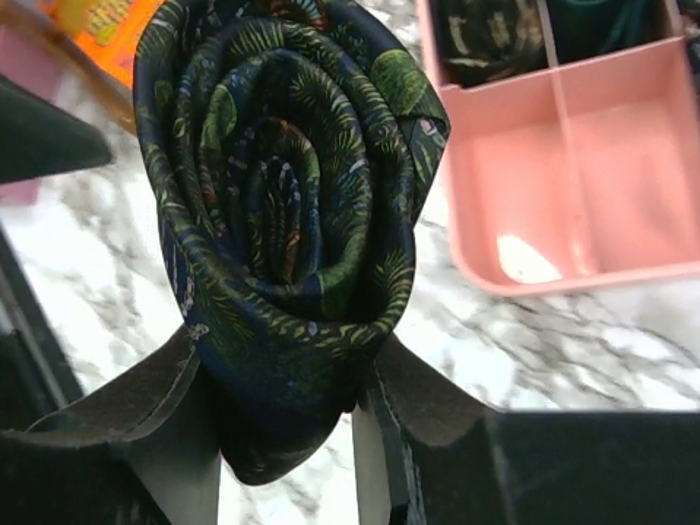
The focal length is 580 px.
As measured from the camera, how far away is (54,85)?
547 mm

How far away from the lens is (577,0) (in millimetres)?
297

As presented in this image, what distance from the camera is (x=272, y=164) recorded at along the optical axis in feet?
0.379

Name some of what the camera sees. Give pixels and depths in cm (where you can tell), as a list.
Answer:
- rolled tie (281, 174)
- pink tray (573, 263): 34.8 cm

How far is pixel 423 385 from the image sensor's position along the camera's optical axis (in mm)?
93

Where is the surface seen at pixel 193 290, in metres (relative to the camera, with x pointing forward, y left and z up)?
(0.089, 0.025, -0.004)

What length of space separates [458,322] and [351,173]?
0.904 feet

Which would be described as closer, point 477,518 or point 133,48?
point 477,518

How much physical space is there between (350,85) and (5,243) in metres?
0.537

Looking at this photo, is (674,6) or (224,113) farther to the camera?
(674,6)

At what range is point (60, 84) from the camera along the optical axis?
0.547 meters

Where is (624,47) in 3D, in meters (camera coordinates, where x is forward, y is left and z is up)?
(0.301, -0.143, 0.112)

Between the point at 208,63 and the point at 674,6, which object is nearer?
the point at 208,63

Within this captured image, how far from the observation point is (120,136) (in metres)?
0.504

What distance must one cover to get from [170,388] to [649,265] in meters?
0.314

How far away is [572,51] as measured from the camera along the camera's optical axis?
31.4 cm

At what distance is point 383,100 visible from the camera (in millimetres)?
112
